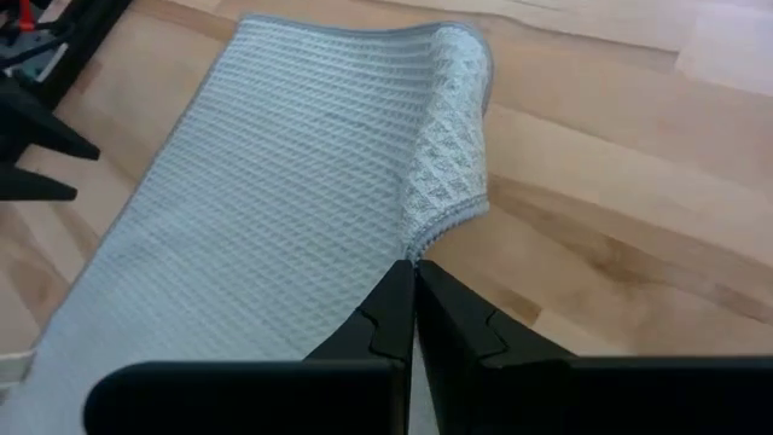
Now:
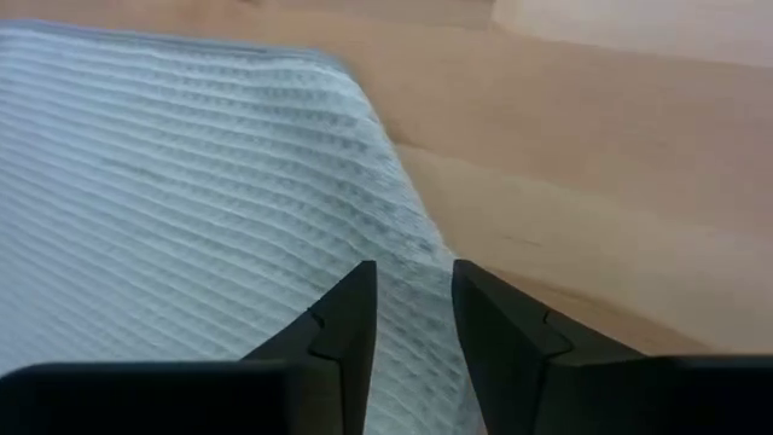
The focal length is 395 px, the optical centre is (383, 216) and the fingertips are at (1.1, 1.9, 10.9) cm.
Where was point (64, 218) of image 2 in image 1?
[281, 151]
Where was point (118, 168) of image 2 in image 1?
[339, 121]
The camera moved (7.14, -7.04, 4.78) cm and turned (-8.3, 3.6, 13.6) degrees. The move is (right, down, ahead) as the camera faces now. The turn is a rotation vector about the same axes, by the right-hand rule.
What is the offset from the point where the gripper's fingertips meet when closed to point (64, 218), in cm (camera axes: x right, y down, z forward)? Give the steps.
In image 1: (281, 151)
Lens distortion: small
Corrected for the turn = (281, 151) rotated by (8.3, -3.6, -13.6) degrees = (230, 120)
Shift in x = 230 - 64 = 166 px
Pixels from centre = 230 - 383 = -153 px
Depth = (focal length * move right - pixels from centre * move ahead) / shift = (395 * 7.14 - (-153) * 4.78) / 166 = (2820.3 - (-731.34)) / 166 = 3551.64 / 166 = 21.4 cm
Right of the camera ~ -17.5 cm
Down from the camera ~ 0.1 cm
From the fingertips = (right, down, depth) - fingertips = (-17.5, 0.1, 21.4) - (1.1, 1.9, 10.9) = (-18.6, -1.8, 10.5) cm
Between the fingers? no
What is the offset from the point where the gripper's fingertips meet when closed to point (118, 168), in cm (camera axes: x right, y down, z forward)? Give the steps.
In image 1: (339, 121)
Lens distortion: small
Corrected for the turn = (339, 121) rotated by (8.3, -3.6, -13.6) degrees = (282, 74)
Shift in x = 282 - 118 = 164 px
Pixels from centre = 282 - 383 = -101 px
Depth = (focal length * move right - pixels from centre * move ahead) / shift = (395 * 7.14 - (-101) * 4.78) / 164 = (2820.3 - (-482.78)) / 164 = 3303.08 / 164 = 20.1 cm
Right of the camera = (x - centre x) * depth / focal length = (118 - 383) * 20.1 / 395 = -13.5 cm
Down from the camera = (y - centre y) * depth / focal length = (168 - 216) * 20.1 / 395 = -2.4 cm
From the fingertips = (right, down, depth) - fingertips = (-13.5, -2.4, 20.1) - (1.1, 1.9, 10.9) = (-14.6, -4.3, 9.2) cm
Between the fingers? no
